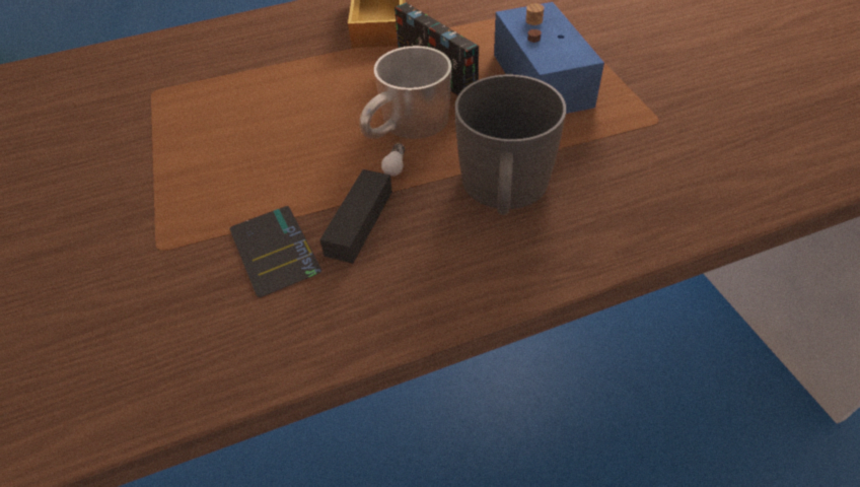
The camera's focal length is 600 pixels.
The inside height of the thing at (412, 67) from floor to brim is 0.056 m.
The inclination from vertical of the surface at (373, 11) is 90°.
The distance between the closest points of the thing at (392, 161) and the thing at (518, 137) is 0.052 m.
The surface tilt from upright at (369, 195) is 90°.
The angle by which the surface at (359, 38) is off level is 90°.
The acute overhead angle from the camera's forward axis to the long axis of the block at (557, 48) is 12°.
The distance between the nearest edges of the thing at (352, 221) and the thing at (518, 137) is 0.061 m.
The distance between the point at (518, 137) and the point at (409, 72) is 0.137 m.
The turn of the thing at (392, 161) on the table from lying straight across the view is 77°.
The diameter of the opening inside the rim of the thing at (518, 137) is 0.084 m.
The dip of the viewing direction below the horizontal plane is 49°.
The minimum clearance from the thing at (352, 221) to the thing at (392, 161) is 0.013 m.
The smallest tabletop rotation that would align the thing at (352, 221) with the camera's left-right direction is 71°.
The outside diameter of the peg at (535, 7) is 0.018 m.
